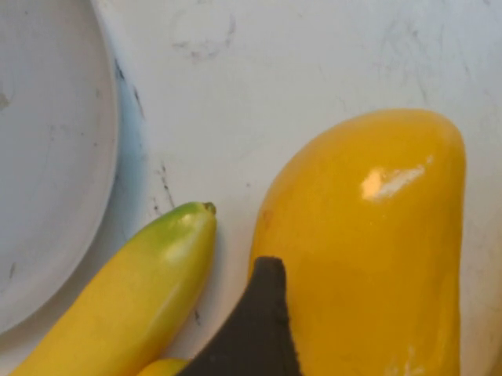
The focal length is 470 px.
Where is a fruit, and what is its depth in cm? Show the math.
Position in the image: (133, 307)
Opposite edges: (95, 276), (170, 340)
Size in the image = sqrt((170 - 95)**2 + (340 - 276)**2) = 99 px
Physical size ~ 3.2 cm
Distance from the camera = focal length * physical size / size in the image = 470 * 3.2 / 99 = 15.2 cm
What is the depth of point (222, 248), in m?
0.176
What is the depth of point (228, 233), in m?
0.175
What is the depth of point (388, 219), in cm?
11.2
